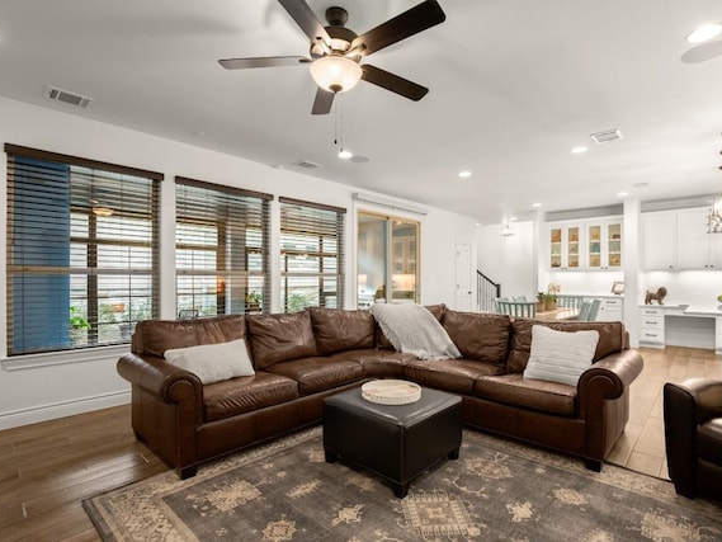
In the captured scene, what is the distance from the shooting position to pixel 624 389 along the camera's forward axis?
98.6 inches

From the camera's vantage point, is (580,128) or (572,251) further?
(572,251)

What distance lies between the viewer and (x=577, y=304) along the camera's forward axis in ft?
23.0

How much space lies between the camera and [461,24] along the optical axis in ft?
7.22

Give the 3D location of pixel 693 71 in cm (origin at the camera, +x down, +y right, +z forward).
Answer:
(-138, 231, 266)

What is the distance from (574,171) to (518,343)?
2981 millimetres

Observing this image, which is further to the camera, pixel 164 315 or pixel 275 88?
pixel 164 315

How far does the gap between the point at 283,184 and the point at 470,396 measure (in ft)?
11.8

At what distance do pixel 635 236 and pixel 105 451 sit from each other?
8.00 metres

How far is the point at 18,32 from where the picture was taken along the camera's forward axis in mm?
2354

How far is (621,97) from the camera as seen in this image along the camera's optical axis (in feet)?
10.0

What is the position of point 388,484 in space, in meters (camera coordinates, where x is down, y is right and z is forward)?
(1.25, 0.17, 2.28)

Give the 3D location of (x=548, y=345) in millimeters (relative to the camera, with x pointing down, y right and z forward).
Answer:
(591, 1485, 3050)

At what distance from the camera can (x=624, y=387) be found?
248cm

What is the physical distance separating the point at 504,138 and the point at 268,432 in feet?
11.6

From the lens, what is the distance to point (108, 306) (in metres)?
3.82

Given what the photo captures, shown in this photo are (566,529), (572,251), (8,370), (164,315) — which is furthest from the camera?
(572,251)

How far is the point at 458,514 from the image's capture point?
78.4 inches

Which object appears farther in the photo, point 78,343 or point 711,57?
point 78,343

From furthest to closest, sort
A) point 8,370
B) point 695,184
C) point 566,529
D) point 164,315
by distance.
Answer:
1. point 695,184
2. point 164,315
3. point 8,370
4. point 566,529

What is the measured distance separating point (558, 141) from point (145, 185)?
432 cm

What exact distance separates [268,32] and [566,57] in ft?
6.26

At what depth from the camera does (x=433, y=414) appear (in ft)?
7.65
